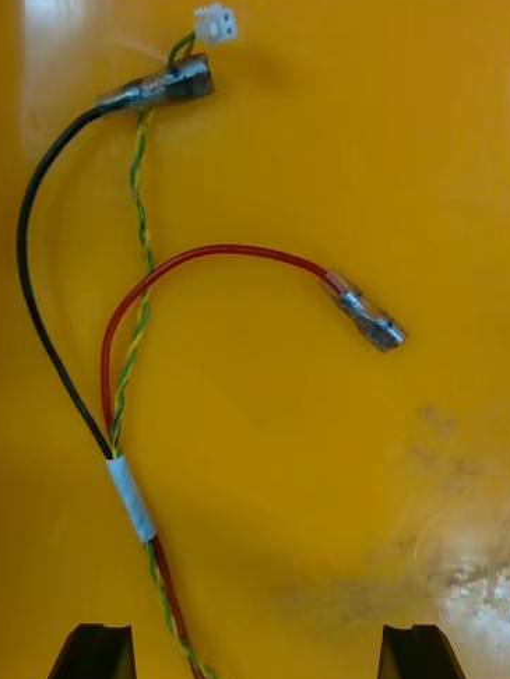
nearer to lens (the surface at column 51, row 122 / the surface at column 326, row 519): the surface at column 51, row 122
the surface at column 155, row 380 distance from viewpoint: 5.1 in
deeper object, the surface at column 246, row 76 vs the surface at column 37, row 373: the surface at column 37, row 373
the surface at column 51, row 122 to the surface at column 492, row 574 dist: 5.8 in
